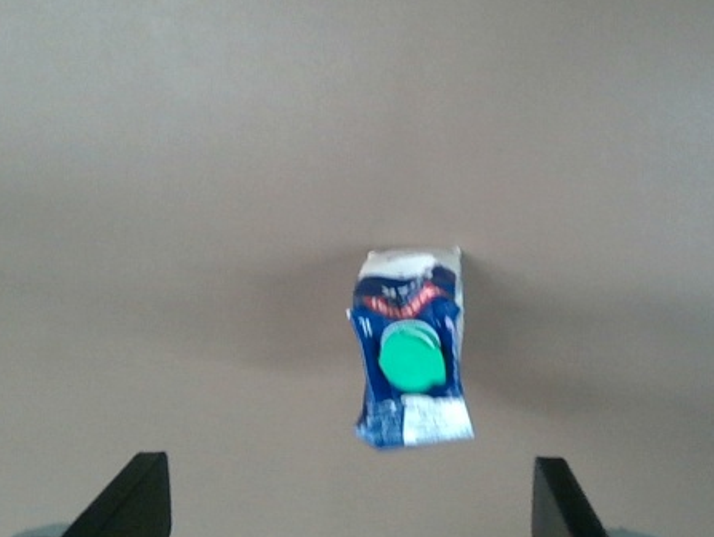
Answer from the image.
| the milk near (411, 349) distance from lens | 31cm. |
